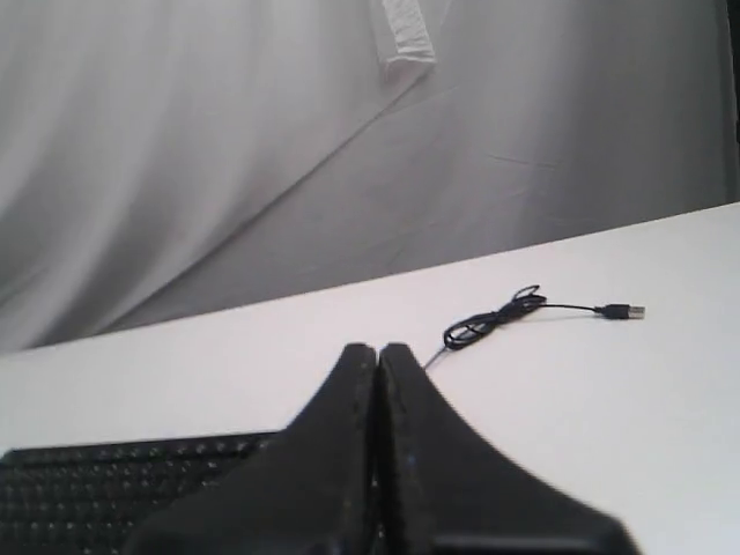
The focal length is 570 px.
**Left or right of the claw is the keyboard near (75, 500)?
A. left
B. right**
A

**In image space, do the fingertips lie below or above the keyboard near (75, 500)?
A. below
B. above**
B

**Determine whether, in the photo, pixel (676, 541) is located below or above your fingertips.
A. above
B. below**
B

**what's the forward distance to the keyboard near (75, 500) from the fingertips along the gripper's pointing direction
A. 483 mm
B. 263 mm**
B

